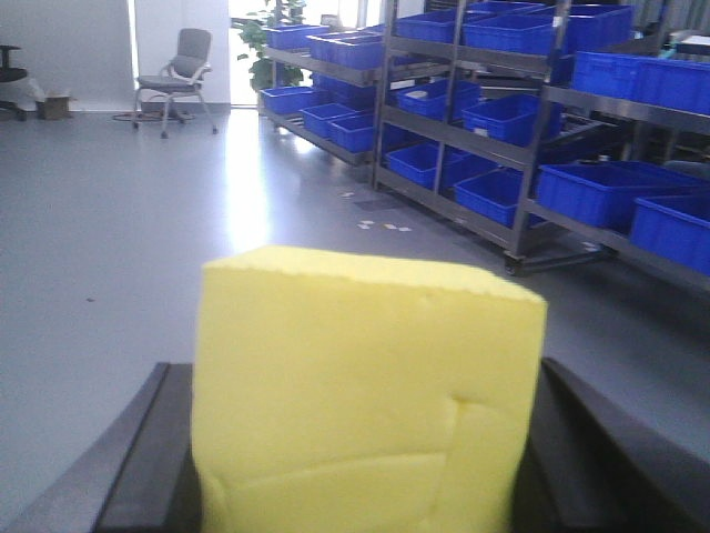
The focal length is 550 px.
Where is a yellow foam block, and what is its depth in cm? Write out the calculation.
Pixel: (366, 383)
Edge pixels: (195, 385), (528, 414)
Size in pixels = sqrt((528 - 195)^2 + (414 - 385)^2) = 334 px
Actual size: about 5.2 cm
Distance from the camera = focal length * actual size / size in pixels = 550 * 5.2 / 334 = 8.6 cm
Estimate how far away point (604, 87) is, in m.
2.133
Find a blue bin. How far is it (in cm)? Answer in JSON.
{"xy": [671, 224], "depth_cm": 183.8}
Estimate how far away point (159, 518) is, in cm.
7.1
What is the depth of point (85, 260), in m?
2.445
